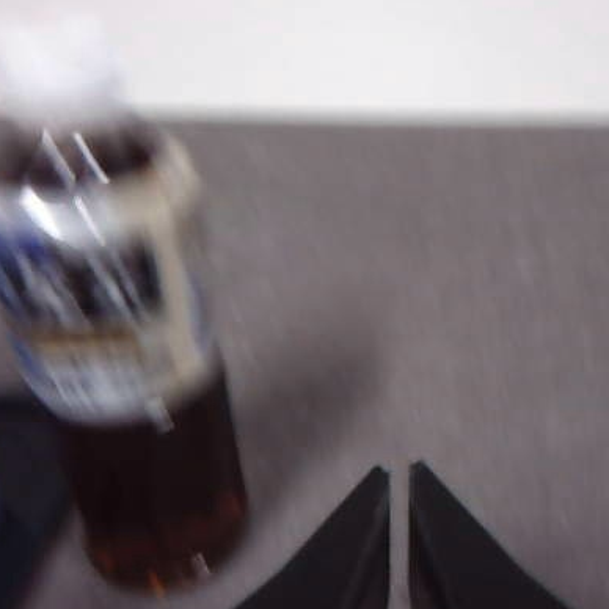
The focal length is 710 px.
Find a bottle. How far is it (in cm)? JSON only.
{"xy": [85, 215], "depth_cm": 18.0}
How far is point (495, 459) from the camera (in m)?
0.335
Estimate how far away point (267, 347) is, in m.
0.396
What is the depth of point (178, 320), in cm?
20.8
